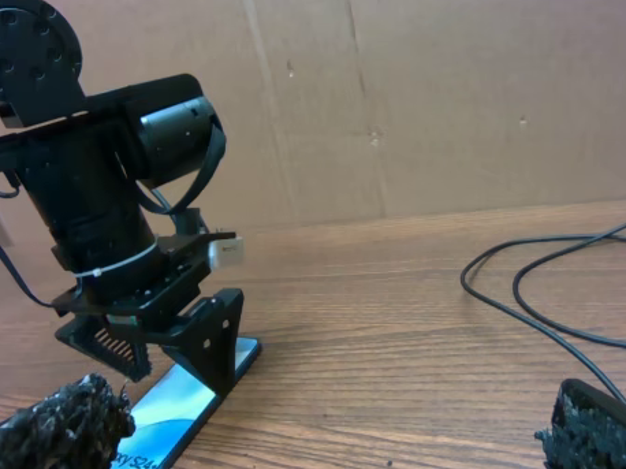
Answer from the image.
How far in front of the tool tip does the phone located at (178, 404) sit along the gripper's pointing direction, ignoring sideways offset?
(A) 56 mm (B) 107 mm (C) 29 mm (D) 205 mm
D
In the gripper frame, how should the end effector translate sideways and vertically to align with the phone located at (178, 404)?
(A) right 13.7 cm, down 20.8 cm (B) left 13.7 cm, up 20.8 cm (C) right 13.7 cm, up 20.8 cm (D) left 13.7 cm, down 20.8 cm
D
